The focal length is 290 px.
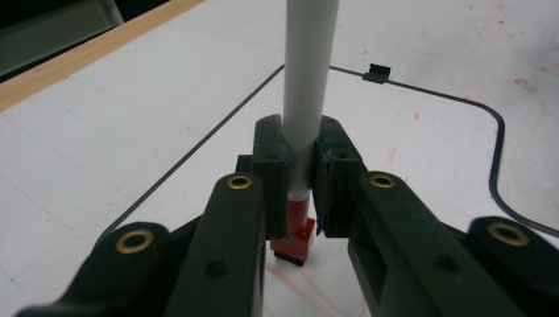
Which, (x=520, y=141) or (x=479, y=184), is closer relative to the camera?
(x=479, y=184)

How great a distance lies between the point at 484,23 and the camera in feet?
0.89

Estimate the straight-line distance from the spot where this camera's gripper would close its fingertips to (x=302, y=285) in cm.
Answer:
6.0

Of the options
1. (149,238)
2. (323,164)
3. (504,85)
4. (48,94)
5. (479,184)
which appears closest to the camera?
(149,238)

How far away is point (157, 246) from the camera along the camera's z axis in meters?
0.06

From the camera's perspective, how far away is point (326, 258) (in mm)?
128

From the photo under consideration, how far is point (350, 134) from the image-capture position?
17.9cm

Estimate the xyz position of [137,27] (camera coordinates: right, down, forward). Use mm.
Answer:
(-182, -169, 365)

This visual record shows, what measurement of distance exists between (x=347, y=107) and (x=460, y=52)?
0.424ft

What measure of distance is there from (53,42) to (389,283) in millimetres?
1719

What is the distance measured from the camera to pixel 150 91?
23.4 cm

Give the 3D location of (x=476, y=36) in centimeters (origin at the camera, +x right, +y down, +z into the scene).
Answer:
(17.8, -11.1, 25.7)

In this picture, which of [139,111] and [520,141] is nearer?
[520,141]

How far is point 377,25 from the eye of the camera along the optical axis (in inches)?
11.20

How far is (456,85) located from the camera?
0.692 ft

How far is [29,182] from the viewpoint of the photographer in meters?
0.18

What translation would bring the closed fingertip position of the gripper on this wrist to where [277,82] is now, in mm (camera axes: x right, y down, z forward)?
(-6, -54, 114)

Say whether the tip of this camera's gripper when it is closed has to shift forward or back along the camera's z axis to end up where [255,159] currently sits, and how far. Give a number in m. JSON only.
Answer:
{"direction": "back", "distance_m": 0.025}

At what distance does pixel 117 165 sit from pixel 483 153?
0.720 feet

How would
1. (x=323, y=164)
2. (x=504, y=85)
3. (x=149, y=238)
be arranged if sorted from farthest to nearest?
(x=504, y=85)
(x=323, y=164)
(x=149, y=238)

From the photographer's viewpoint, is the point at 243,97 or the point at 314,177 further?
the point at 243,97

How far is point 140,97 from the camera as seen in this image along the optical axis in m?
0.23

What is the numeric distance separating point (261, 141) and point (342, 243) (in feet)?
0.23

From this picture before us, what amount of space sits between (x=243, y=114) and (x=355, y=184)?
13.3 centimetres

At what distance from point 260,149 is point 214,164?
0.293 feet

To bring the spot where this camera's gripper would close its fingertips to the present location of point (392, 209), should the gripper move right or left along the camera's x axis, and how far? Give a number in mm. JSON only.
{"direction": "right", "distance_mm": 21}

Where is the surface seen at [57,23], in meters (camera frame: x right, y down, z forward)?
(-1.003, -0.611, 1.280)
